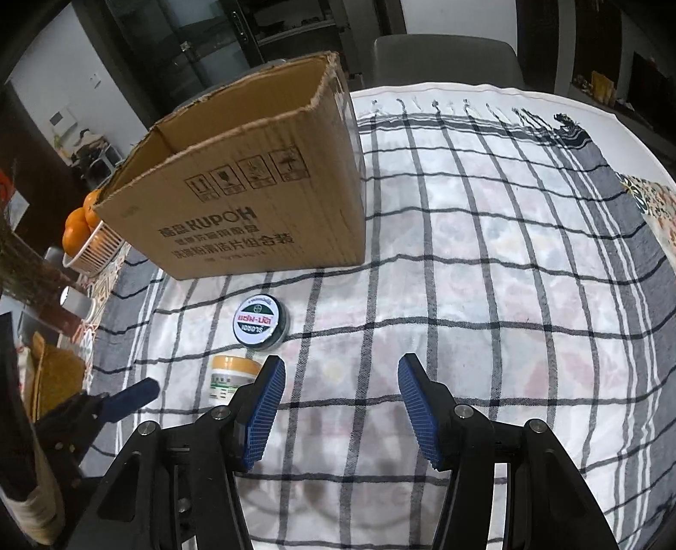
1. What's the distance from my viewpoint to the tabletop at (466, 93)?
38.3 centimetres.
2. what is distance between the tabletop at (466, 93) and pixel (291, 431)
59.2 centimetres.
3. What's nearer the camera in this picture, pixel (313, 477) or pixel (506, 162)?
Pixel (313, 477).
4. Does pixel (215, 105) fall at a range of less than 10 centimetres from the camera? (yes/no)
No.
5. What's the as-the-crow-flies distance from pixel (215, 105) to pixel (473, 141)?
32.1 centimetres.
